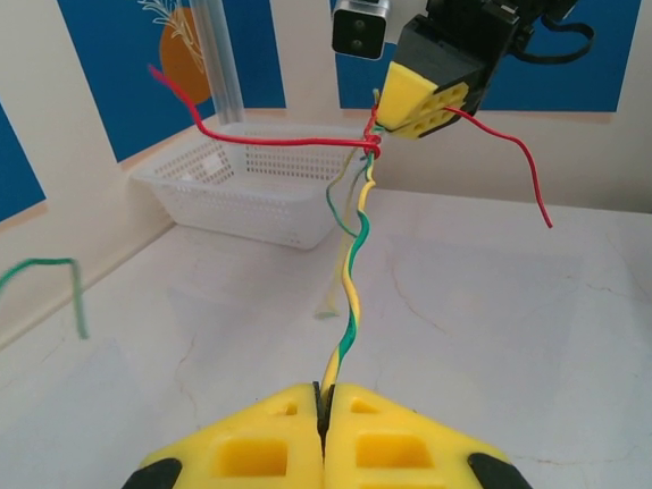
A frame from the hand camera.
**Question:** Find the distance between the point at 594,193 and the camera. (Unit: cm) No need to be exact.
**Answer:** roughly 68 cm

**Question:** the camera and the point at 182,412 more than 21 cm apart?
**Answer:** yes

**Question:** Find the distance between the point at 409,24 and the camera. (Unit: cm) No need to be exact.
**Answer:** roughly 30 cm

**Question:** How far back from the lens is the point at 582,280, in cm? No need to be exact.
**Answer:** roughly 51 cm

